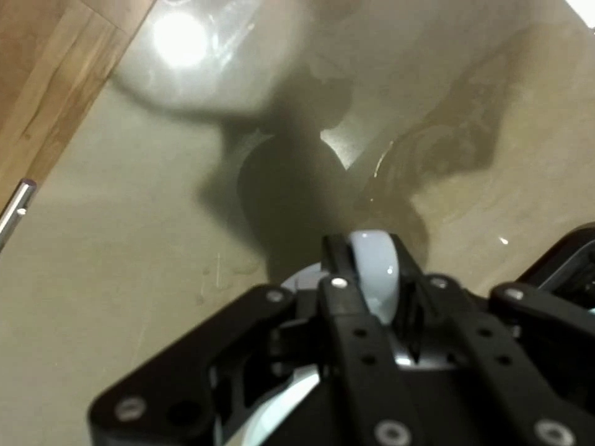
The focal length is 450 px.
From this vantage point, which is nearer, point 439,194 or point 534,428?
point 534,428

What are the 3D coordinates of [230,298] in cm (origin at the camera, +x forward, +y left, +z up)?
(27.3, 4.0, -4.5)

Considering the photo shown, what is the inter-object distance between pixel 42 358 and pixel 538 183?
1.026ft

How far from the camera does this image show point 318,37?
21.4 centimetres

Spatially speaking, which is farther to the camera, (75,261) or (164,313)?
(164,313)

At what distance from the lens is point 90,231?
0.799 ft

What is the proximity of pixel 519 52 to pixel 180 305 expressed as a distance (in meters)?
0.23

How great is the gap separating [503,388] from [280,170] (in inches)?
6.92

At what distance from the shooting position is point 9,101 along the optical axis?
103.6 centimetres

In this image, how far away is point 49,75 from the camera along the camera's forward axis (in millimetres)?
1021

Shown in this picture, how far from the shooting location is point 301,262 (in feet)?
0.88

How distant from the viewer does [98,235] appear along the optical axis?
245 millimetres

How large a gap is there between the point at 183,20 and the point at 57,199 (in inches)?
4.40

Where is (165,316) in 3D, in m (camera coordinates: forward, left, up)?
(0.274, 0.080, -0.057)

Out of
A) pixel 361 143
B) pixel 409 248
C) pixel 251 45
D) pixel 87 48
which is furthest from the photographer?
pixel 87 48

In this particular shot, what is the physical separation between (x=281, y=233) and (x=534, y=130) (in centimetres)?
14.6

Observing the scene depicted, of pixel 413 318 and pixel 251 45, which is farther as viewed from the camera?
pixel 251 45

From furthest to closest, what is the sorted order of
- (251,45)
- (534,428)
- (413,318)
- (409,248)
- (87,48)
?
(87,48), (409,248), (251,45), (413,318), (534,428)

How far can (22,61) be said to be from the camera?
3.287ft

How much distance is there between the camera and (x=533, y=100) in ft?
0.78

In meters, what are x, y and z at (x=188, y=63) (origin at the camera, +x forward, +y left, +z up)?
(0.212, 0.051, 0.075)

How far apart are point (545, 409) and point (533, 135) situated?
207 millimetres

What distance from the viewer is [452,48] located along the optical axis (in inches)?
8.77
